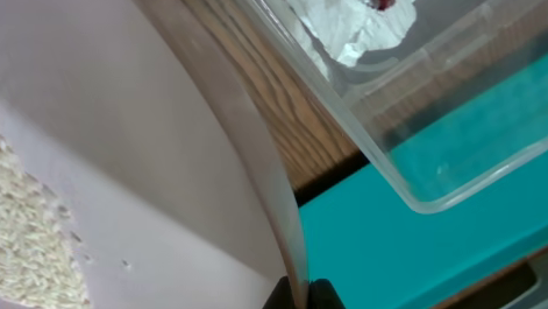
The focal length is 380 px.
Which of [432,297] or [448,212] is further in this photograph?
[432,297]

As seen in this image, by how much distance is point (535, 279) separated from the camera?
1.604 ft

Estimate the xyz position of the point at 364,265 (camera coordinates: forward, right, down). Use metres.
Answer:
(0.403, 0.099, 0.121)

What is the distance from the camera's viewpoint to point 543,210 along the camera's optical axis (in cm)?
41.9

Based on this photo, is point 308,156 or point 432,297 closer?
point 308,156

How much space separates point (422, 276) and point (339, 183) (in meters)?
0.230

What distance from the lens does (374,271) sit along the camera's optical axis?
1.362 feet

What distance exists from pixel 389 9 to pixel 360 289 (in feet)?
1.120

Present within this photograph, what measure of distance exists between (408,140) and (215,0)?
0.180 metres

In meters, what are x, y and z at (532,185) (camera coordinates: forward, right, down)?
(0.379, 0.275, 0.033)

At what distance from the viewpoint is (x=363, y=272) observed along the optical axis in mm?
411

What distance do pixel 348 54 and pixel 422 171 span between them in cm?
15.0

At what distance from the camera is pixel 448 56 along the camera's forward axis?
251 mm

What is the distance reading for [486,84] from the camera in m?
0.273

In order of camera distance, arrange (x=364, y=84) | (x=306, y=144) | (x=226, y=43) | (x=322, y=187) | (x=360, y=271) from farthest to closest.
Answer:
1. (x=360, y=271)
2. (x=322, y=187)
3. (x=306, y=144)
4. (x=364, y=84)
5. (x=226, y=43)

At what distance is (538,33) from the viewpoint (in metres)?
0.258

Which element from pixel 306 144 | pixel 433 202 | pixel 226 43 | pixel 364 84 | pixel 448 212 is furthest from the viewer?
pixel 448 212

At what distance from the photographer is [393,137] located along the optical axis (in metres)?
0.289

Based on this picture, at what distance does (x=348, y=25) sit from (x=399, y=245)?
0.283 m

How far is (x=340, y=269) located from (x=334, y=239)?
0.056 metres

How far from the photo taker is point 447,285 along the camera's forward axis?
47.4 centimetres

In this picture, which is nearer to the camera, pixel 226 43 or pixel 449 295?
pixel 226 43

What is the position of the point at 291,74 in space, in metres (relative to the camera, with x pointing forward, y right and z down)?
(0.241, 0.011, -0.051)
